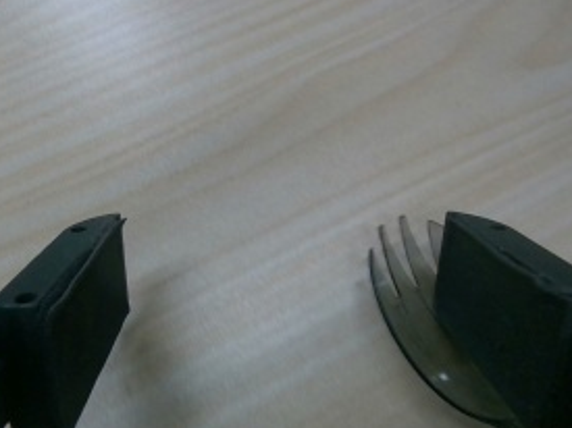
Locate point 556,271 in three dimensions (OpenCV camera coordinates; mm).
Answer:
(41, 9, 72)

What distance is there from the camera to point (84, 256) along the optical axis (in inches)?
2.89

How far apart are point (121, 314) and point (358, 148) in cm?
7.8

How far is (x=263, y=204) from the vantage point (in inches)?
4.86

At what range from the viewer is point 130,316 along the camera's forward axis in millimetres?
109

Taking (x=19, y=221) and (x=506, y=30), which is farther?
(x=506, y=30)

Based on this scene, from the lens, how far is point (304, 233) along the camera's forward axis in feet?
0.393

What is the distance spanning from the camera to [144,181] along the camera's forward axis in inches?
4.95

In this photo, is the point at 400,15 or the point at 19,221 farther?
the point at 400,15

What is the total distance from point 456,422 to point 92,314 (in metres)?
0.080

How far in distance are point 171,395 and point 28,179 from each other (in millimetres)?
75

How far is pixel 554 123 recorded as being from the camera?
0.136m

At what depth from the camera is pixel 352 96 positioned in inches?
5.51

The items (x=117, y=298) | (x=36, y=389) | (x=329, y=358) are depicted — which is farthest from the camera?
(x=329, y=358)

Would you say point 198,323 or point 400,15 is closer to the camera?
point 198,323

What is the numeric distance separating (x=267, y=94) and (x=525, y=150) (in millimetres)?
76

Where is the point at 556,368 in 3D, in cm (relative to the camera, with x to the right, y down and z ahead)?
(3.8, 2.2, 6.7)

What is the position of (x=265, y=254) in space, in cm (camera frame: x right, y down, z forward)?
(-0.6, 1.0, 11.7)

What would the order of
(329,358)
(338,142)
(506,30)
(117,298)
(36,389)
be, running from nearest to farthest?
(36,389) < (117,298) < (329,358) < (338,142) < (506,30)

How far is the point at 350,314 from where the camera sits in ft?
0.363

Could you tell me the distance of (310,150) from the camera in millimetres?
131

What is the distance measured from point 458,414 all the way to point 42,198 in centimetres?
11.9
